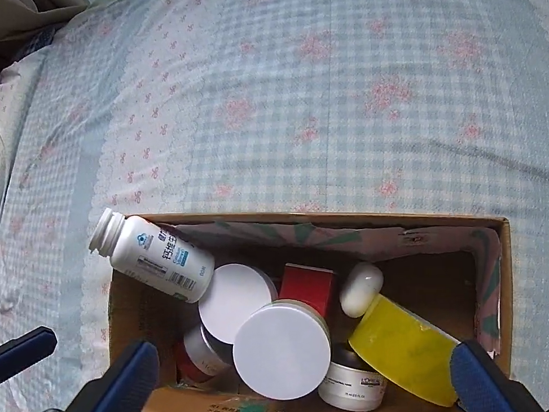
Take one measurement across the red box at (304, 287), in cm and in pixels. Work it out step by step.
Actual size: about 4.4 cm
Endpoints: (281, 282), (332, 295)
Size in the image = sqrt((332 - 281)^2 + (295 - 282)^2) = 53 px
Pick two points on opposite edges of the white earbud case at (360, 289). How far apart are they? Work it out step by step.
Actual size: about 4.3 cm
Endpoints: (346, 314), (374, 265)
Size in the image = sqrt((374 - 346)^2 + (314 - 265)^2) = 56 px
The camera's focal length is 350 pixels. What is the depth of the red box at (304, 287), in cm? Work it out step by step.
Depth = focal length * actual size / size in the image = 350 * 4.4 / 53 = 29.1 cm
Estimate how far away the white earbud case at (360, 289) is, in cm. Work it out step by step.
Depth = focal length * actual size / size in the image = 350 * 4.3 / 56 = 26.9 cm
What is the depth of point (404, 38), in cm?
32.1
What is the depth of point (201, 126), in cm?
38.8
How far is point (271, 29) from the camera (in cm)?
37.9
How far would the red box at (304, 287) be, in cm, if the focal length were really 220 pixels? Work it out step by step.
Depth = focal length * actual size / size in the image = 220 * 4.4 / 53 = 18.3 cm
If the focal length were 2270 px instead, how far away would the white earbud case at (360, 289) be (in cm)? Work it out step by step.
Depth = focal length * actual size / size in the image = 2270 * 4.3 / 56 = 174.3 cm
